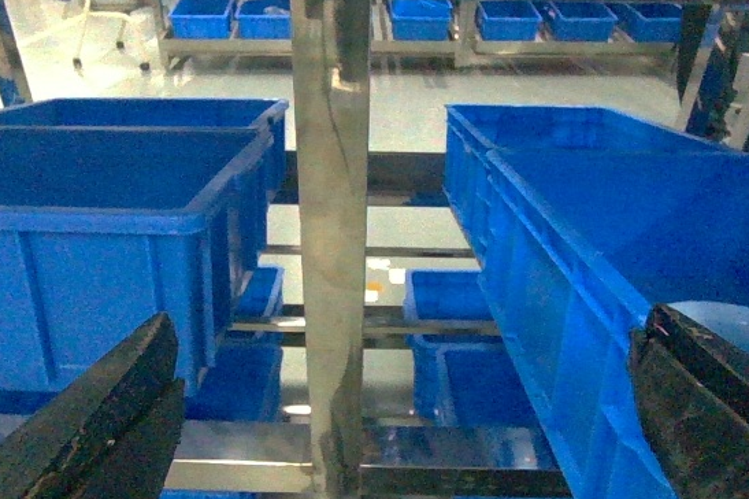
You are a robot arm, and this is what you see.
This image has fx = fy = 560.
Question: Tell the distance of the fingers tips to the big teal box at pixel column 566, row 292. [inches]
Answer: 13.2 in

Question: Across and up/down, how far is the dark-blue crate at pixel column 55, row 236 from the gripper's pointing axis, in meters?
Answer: left 0.241 m and down 0.162 m

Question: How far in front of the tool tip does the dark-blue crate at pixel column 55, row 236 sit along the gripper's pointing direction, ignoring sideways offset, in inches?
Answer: 10.9 in

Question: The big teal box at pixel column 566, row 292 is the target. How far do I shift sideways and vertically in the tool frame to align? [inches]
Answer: right 5.5 in and down 7.4 in

